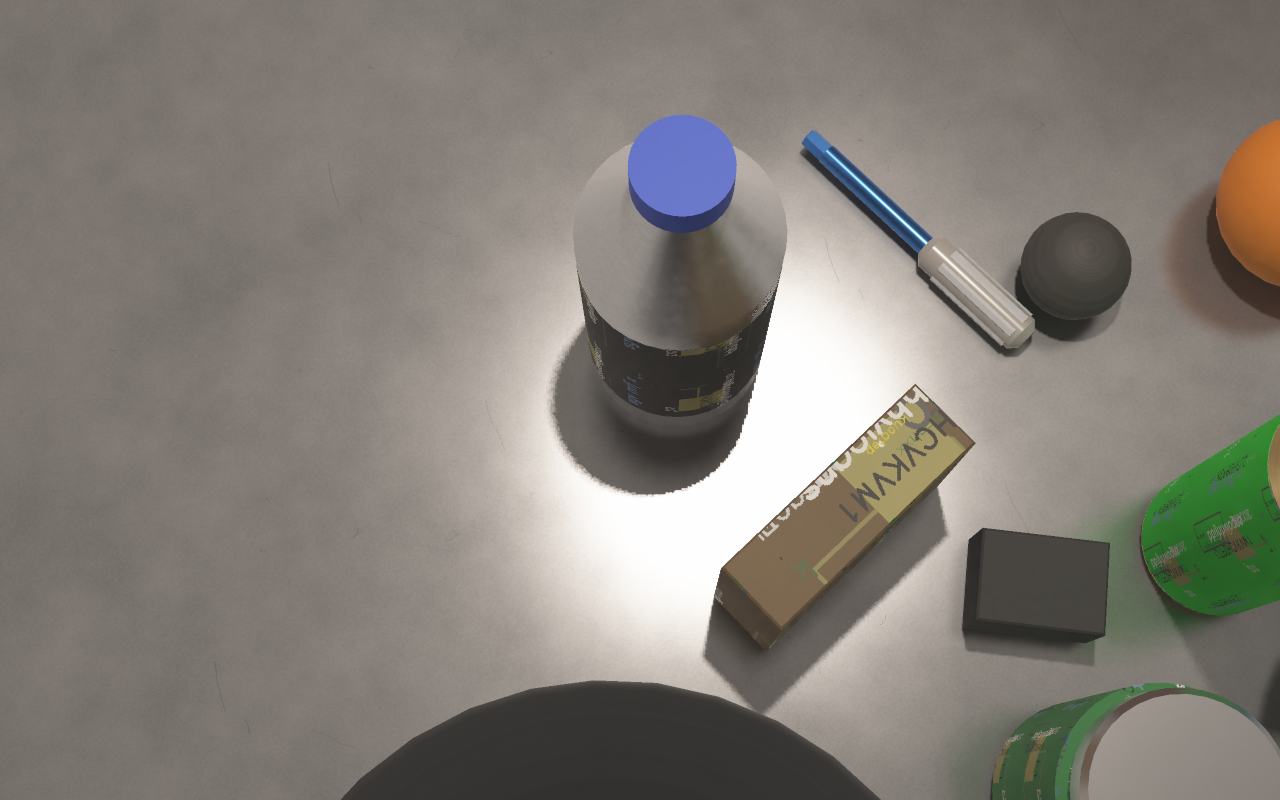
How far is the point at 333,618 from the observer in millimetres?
583

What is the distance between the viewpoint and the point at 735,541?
0.588m

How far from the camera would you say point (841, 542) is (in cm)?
51.2

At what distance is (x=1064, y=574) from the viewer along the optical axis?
55.5 centimetres

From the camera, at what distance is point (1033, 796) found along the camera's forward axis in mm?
497

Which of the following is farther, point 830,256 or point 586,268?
point 830,256

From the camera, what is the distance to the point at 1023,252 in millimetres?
593

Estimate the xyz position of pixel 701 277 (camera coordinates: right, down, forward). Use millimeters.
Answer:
(18, -36, 466)

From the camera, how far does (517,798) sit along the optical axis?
55.6 cm

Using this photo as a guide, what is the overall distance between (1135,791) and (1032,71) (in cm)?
30.2

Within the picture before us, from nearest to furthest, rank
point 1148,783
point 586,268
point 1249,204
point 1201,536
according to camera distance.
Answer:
1. point 1148,783
2. point 586,268
3. point 1201,536
4. point 1249,204

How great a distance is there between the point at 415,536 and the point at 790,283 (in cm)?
17.2

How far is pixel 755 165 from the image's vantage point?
49.0cm

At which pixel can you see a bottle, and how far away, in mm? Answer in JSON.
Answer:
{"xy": [678, 270], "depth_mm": 463}

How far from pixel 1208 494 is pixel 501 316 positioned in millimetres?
263

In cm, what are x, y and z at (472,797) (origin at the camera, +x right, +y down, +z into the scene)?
(-5.8, 13.8, 55.4)

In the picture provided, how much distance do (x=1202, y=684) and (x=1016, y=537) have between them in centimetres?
9.0

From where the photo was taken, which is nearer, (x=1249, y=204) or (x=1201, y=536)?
(x=1201, y=536)

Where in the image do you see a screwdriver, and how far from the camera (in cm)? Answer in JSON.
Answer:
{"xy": [936, 255], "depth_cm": 59.8}
